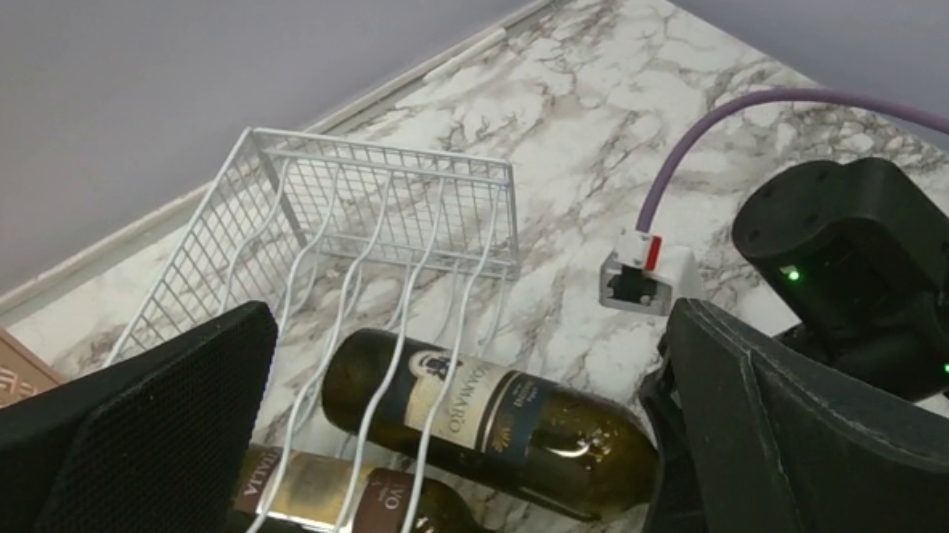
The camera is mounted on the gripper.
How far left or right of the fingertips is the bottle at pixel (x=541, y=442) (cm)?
right: 3.0 cm
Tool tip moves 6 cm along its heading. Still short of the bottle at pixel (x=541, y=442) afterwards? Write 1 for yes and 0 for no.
1
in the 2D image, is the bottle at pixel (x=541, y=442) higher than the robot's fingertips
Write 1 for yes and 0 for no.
0
